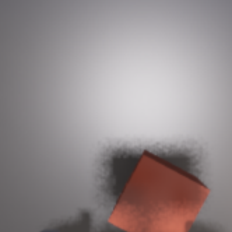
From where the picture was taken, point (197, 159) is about 218 millimeters away.
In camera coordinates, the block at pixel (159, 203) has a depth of 171 millimeters.
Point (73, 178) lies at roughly 231 millimeters from the camera.
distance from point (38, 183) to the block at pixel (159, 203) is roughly 115 millimeters
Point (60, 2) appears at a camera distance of 241 millimeters.
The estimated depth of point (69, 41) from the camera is 238 millimeters.
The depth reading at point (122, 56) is 231 millimeters.
